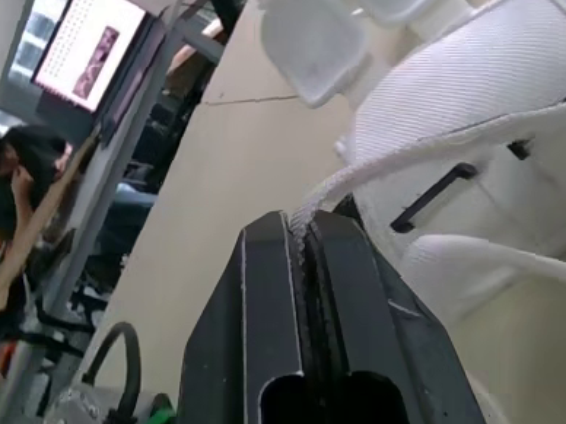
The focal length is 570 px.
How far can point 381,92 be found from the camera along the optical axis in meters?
0.24

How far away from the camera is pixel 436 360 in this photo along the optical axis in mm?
66

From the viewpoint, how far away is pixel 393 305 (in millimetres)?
70

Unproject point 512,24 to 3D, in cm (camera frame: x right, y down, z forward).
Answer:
(8.2, -6.7, 20.2)

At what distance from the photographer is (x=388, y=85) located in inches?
9.41

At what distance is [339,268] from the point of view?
0.07 meters

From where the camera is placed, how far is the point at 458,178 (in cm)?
19.6

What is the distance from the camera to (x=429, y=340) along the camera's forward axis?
6.8 cm

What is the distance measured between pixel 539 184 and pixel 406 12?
0.351ft

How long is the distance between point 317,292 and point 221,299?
13 millimetres

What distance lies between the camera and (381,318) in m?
0.07

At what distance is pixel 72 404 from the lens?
29.0 cm

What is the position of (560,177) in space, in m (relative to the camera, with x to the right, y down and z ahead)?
(0.091, -0.011, 0.188)

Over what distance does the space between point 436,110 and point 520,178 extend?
40 millimetres

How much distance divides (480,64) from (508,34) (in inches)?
0.55

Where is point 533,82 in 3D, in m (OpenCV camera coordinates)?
(0.085, -0.044, 0.191)
